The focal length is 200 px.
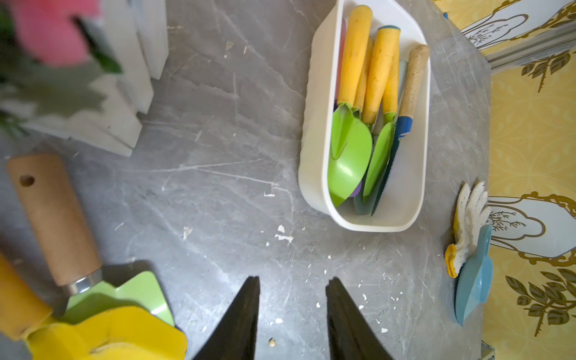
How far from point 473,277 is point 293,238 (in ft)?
1.387

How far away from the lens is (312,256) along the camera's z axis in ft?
0.812

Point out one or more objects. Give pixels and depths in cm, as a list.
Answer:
- white storage box (315,130): 19.9 cm

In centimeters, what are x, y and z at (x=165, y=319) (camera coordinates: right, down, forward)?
(-10.3, 11.3, 16.8)

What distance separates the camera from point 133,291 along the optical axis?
0.500ft

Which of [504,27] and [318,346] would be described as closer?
[318,346]

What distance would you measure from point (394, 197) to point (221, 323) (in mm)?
263

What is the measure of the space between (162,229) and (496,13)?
29.52 inches

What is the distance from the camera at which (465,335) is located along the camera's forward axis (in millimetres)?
449

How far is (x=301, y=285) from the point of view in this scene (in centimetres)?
24.0

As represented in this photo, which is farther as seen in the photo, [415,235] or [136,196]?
[415,235]

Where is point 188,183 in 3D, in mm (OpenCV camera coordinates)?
(-91, 8, 183)

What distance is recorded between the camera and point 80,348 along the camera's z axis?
12.5 centimetres

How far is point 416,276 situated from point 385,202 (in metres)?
0.185

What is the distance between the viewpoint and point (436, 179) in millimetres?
396

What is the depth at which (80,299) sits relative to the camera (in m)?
0.133

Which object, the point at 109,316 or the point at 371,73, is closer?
the point at 109,316

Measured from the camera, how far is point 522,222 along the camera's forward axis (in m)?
0.507
